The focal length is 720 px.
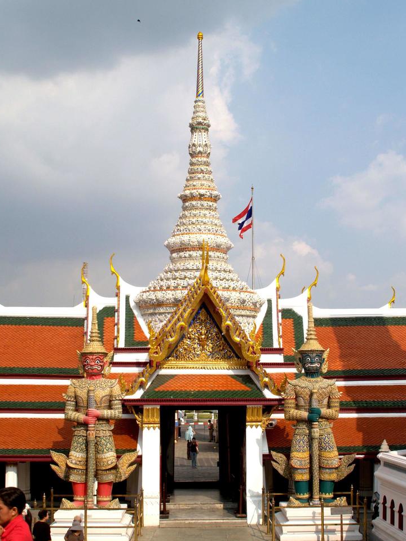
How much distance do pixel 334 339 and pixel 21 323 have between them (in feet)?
30.1

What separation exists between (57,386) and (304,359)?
22.8ft

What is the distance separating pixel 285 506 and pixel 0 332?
32.5 ft

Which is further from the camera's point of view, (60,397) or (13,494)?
(60,397)

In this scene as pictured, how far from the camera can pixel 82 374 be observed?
55.7 feet

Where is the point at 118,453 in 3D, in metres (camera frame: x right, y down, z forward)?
(-1.97, 4.28, 16.71)

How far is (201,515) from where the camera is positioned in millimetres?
17038

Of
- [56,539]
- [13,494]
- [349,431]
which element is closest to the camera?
[13,494]

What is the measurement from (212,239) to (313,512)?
911cm

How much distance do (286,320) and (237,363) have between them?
413 centimetres

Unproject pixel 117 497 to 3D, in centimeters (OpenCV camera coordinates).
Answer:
(-206, 543, 1715)

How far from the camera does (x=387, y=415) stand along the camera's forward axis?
18.3 meters

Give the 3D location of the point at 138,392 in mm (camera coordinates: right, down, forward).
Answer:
(-1502, 2841, 16667)

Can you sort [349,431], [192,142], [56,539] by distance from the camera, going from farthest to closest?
[192,142]
[349,431]
[56,539]

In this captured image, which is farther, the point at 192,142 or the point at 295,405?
the point at 192,142

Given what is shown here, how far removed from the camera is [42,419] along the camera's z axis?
18.2 meters

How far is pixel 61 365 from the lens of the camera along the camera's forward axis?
19.7 m

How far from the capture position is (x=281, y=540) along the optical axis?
48.5ft

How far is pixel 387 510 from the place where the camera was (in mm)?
14244

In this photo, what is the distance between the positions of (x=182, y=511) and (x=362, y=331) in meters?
7.49

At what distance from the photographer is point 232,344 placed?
685 inches

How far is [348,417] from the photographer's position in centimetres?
1820
